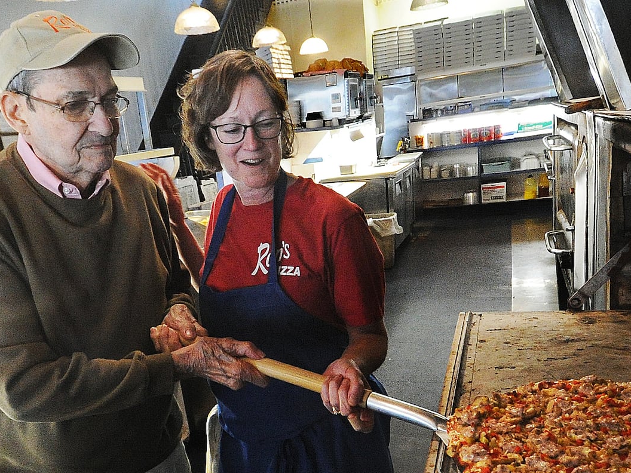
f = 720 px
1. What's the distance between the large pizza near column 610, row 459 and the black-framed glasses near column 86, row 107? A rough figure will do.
3 feet.
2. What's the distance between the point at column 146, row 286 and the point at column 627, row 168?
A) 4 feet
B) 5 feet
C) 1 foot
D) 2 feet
A)
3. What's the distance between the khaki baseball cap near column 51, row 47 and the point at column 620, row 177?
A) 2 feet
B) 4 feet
B)
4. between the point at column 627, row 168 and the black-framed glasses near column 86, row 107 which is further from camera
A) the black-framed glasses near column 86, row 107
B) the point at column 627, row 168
B)
